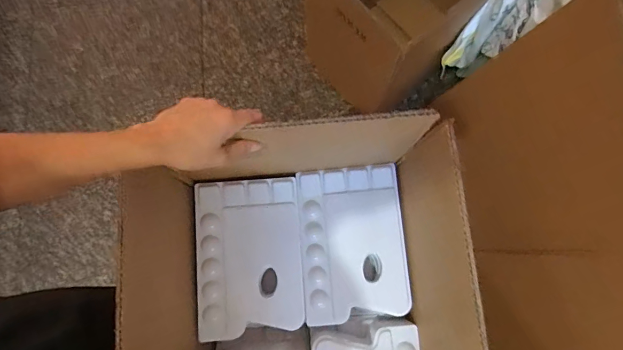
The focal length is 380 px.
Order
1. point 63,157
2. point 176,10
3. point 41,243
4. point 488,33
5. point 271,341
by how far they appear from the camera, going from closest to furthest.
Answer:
point 63,157 < point 271,341 < point 488,33 < point 41,243 < point 176,10

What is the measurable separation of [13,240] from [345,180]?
119.4 cm

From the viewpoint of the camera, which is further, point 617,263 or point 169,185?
point 617,263

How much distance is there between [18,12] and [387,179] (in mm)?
1513

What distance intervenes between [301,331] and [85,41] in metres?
1.261

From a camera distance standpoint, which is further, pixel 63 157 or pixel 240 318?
pixel 240 318

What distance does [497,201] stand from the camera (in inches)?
37.96

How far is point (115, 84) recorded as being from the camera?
4.541 feet

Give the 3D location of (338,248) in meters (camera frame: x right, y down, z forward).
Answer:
(0.042, 0.115, 0.601)

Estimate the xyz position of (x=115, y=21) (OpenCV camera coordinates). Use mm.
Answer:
(-682, -535, 1331)

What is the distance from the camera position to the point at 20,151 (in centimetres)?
31.3

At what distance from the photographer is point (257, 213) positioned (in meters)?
0.605

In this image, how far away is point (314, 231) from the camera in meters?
0.608

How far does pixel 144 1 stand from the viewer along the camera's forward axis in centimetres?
136.7

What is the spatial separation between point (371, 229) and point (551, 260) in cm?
46.0

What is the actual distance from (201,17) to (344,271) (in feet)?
3.653

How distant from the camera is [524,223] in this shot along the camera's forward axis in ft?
2.896

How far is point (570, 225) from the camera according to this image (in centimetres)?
79.1

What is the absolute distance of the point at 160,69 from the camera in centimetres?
140.0

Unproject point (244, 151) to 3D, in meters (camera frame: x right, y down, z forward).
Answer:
(-0.075, -0.027, 0.433)

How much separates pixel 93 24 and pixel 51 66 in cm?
21.8

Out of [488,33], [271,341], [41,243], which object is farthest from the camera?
[41,243]
